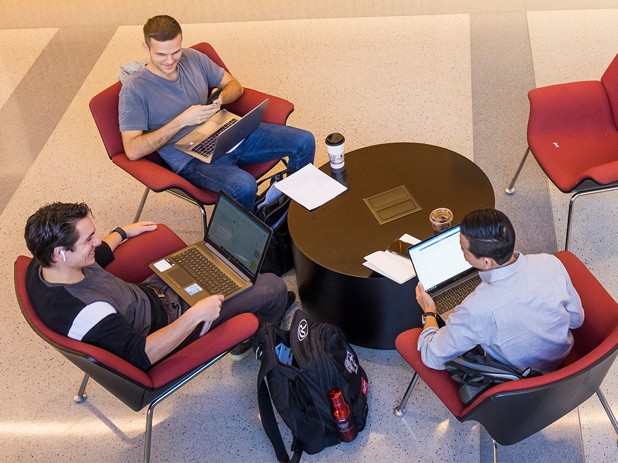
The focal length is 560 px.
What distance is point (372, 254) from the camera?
7.73 ft

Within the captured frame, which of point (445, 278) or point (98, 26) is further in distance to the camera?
point (98, 26)

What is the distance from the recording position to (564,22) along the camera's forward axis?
4664 mm

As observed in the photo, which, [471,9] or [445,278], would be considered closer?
[445,278]

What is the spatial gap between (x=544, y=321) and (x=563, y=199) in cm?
177

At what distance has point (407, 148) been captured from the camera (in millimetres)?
2920

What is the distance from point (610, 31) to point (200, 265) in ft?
13.1

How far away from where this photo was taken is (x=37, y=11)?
5.80m

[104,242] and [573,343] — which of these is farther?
[104,242]

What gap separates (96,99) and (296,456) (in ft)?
6.50

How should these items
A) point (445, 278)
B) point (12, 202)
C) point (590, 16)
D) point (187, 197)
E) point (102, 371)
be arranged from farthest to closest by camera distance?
point (590, 16) > point (12, 202) > point (187, 197) > point (445, 278) > point (102, 371)

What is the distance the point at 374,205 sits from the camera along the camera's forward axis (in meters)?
2.61

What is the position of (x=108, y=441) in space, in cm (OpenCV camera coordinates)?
(-86, 91, 240)

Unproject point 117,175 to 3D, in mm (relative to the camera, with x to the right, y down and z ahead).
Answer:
(-1290, -377, 3770)

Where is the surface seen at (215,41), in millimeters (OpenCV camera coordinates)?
(-839, -1714, 5023)

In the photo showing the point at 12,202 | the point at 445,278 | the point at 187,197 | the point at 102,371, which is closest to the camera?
the point at 102,371

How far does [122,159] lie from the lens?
2.86 meters

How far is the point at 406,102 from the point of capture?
13.5 ft

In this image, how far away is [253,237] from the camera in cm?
229

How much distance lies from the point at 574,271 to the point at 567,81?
2.58 metres

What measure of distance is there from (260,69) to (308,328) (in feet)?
9.49

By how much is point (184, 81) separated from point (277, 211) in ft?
3.10

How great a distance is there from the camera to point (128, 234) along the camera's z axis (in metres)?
2.50
